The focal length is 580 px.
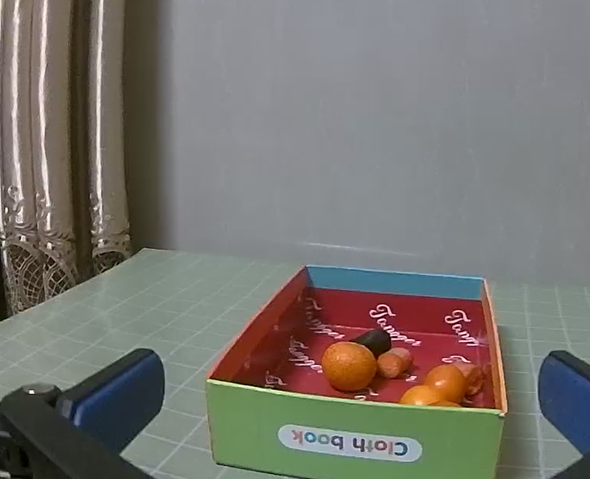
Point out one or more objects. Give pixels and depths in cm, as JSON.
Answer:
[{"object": "colourful cardboard box", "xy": [357, 449], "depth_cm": 29.7}, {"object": "grey wall", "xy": [408, 81], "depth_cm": 69.0}, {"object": "dark fruit", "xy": [373, 339], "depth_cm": 44.1}, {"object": "green grid mat", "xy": [183, 314], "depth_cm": 57.1}]

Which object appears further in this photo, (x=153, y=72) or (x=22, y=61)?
(x=153, y=72)

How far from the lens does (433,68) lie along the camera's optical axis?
2.215 ft

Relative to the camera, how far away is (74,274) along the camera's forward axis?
30.01 inches

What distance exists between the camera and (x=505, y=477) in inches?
12.06

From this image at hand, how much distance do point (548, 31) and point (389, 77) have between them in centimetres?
20.8

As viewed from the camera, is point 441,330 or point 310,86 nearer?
point 441,330

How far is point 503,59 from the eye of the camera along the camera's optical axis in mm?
643

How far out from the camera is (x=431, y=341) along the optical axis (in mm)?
495

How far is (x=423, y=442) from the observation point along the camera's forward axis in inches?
11.26

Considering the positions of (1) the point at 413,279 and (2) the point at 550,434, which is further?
(1) the point at 413,279

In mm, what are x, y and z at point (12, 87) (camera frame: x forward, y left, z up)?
(717, 398, 204)

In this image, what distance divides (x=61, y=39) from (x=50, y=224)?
0.809 feet

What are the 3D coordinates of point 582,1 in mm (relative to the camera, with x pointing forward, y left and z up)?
(593, -342, 288)

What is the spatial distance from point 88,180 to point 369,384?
0.525 meters

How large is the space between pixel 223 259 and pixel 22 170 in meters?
0.310

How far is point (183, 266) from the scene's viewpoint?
727 mm

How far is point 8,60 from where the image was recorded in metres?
0.716
